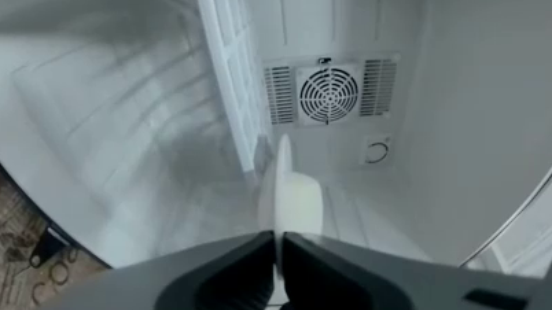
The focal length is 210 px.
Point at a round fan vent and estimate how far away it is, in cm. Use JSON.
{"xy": [328, 93], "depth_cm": 26.3}
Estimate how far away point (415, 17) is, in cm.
21.3
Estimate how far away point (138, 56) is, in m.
0.213
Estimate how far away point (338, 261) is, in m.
0.072
